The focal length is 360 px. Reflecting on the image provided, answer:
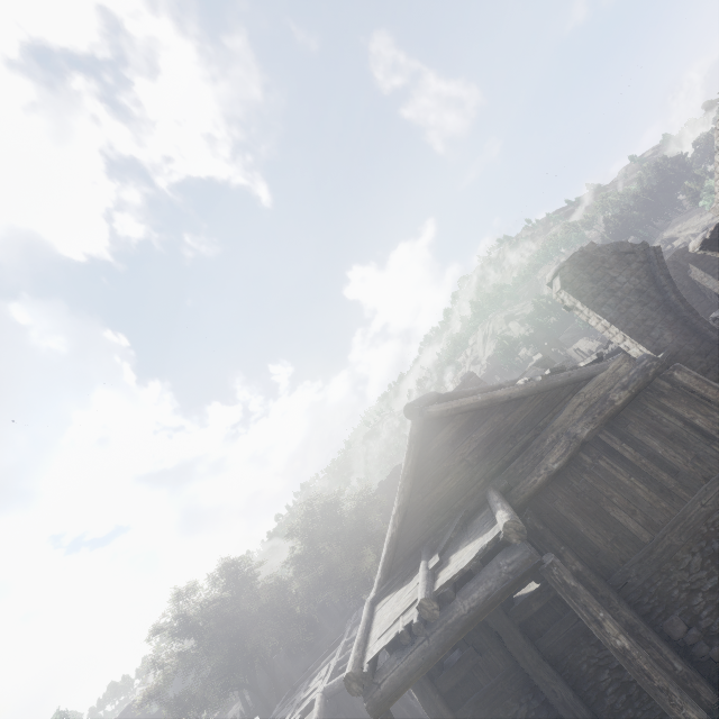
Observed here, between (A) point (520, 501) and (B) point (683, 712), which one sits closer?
(B) point (683, 712)

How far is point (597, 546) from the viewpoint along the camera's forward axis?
7.96 m

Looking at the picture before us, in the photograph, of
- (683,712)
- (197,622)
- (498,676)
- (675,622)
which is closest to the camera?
(683,712)

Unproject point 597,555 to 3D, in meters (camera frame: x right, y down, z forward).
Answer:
(5.24, 4.32, 7.93)

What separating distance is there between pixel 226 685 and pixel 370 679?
2479 centimetres

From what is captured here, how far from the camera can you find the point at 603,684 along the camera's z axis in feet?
24.4

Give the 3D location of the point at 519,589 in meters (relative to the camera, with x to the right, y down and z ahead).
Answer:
(4.53, 6.50, 10.17)

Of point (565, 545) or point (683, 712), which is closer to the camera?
point (683, 712)

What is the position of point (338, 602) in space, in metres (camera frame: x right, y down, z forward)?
(-2.24, 26.22, 38.75)

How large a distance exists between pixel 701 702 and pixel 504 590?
4278mm

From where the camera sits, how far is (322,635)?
33.8 meters

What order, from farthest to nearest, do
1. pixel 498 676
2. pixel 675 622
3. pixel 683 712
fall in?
pixel 498 676 → pixel 675 622 → pixel 683 712

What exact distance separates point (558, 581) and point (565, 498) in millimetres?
2541

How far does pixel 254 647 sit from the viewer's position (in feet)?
84.4

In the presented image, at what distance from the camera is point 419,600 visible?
23.2 ft

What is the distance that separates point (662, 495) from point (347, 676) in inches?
298

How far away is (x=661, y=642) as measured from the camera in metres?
7.07

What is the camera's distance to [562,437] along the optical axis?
8570 millimetres

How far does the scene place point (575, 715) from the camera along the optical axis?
727cm

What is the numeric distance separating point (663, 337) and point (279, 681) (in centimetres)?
3915

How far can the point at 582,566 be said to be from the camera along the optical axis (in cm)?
777

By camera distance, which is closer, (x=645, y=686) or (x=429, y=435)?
(x=645, y=686)

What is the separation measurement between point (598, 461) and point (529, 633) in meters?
4.16
